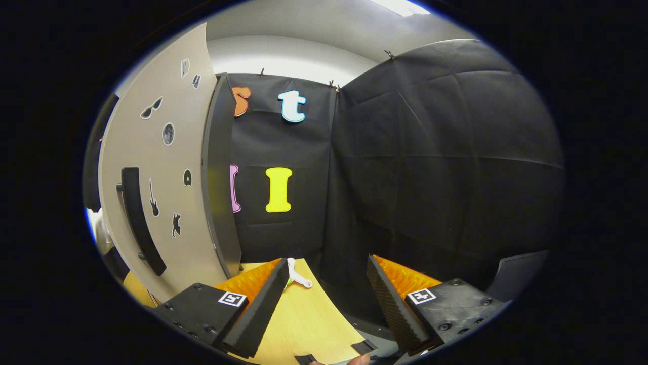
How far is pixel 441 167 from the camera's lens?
416mm

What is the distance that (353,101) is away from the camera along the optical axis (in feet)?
2.72

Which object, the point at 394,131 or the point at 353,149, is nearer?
the point at 394,131

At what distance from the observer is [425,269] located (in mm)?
436

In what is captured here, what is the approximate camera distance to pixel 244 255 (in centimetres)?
85.0

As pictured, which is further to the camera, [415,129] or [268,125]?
[268,125]

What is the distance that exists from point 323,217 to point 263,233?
42.4 centimetres

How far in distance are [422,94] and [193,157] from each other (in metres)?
0.75

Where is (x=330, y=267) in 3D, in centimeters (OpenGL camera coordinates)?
(4.5, -67.4, -104.4)

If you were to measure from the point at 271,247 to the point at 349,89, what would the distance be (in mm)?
1259

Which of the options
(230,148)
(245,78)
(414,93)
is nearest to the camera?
(414,93)

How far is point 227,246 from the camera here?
0.43 meters

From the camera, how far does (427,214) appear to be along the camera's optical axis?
1.518 ft

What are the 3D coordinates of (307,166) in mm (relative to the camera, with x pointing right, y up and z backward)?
(-109, 143, -989)

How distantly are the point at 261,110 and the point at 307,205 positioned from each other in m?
0.73

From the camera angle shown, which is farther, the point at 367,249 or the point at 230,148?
the point at 367,249

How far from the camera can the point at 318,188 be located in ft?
3.43

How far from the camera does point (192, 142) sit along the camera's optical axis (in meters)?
0.26

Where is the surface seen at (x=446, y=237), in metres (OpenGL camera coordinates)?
(0.396, -0.188, -0.390)

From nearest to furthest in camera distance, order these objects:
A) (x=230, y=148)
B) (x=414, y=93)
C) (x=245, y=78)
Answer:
1. (x=414, y=93)
2. (x=230, y=148)
3. (x=245, y=78)

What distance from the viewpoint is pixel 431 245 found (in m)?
0.43

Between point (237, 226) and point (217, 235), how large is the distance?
50.3 cm

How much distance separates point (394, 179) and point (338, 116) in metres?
0.65
